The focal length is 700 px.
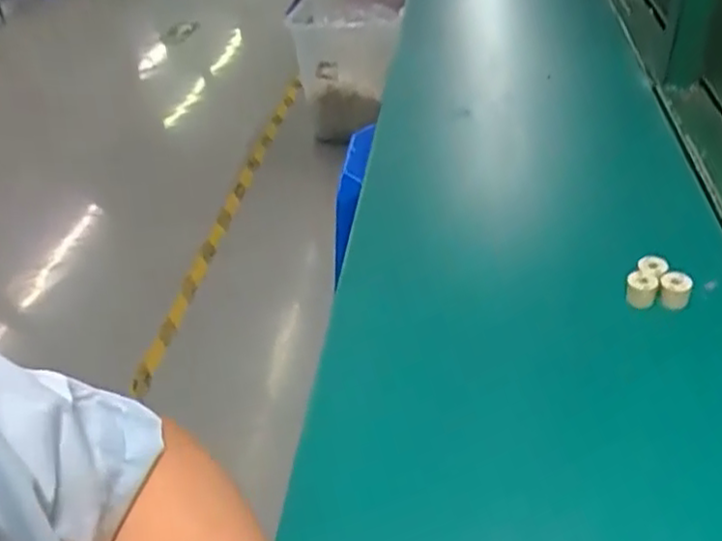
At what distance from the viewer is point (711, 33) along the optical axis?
735 mm

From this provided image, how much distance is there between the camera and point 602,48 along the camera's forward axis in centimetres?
88.2

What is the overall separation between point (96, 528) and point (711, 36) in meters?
0.745

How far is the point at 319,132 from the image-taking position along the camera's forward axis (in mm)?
2028

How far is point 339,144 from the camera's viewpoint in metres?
2.111

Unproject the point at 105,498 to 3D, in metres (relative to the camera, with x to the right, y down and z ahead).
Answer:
(-0.102, 0.091, 0.281)

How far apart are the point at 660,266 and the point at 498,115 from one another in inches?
14.93

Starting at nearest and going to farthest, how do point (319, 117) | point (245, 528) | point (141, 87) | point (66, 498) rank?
point (66, 498) < point (245, 528) < point (319, 117) < point (141, 87)

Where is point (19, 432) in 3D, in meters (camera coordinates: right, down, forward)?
(-0.124, 0.059, 0.255)

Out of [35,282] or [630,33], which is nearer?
[630,33]

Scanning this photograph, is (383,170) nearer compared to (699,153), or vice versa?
(699,153)

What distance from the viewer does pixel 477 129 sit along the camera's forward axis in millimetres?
801

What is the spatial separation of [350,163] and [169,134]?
4.853 ft

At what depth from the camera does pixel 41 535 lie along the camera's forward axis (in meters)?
0.247

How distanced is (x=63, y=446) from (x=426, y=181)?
1.846 feet

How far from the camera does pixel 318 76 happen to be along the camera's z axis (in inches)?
74.34

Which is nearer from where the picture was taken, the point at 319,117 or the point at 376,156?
the point at 376,156

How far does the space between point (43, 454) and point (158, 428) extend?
6.7 centimetres

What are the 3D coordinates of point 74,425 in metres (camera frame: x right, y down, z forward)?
(-0.113, 0.061, 0.279)

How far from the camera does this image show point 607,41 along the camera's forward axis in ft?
2.924

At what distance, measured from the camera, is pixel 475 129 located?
799 mm

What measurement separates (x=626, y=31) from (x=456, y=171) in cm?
30.5

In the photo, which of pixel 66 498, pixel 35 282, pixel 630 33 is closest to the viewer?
pixel 66 498
